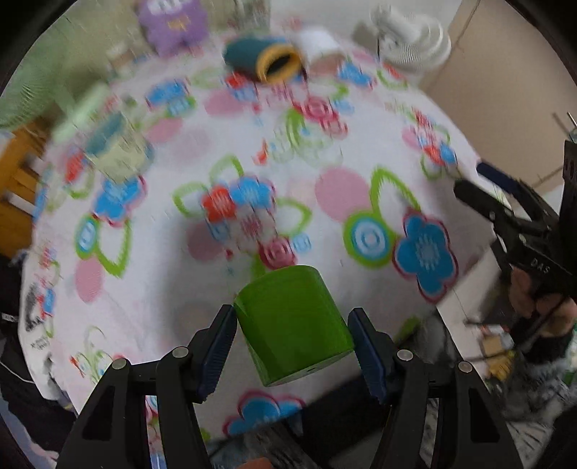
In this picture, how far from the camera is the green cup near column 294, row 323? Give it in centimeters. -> 9.2
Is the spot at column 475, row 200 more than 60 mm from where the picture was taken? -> Yep
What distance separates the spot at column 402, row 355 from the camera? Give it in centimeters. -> 7.0
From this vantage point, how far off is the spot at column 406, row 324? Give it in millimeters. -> 173
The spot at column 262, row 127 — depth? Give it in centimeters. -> 21.4
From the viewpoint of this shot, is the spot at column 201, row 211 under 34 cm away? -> Yep
